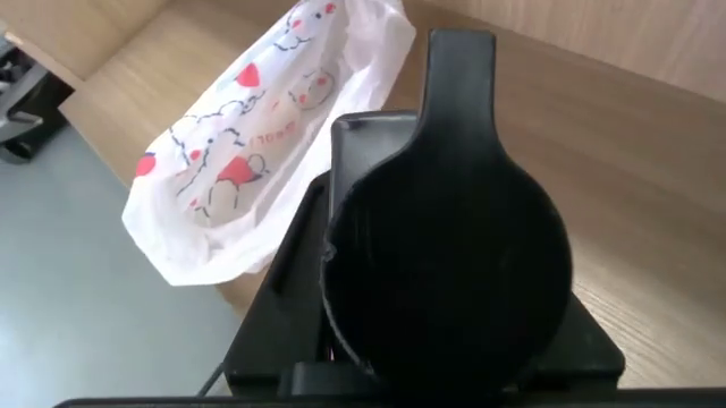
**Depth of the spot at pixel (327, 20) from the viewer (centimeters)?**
40.1

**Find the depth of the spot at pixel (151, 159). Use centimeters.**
31.8

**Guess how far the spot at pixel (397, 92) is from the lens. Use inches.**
16.7

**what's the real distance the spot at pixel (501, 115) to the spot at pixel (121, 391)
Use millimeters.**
1355

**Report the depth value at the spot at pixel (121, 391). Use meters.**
1.134

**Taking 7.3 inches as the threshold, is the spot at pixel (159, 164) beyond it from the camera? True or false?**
true

